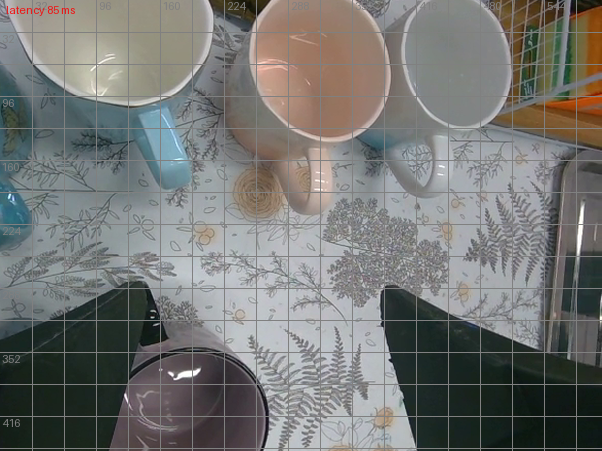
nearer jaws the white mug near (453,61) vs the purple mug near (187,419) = purple mug
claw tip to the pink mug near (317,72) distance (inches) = 8.1
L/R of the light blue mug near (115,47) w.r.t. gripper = left
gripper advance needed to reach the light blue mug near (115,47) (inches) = 7.7
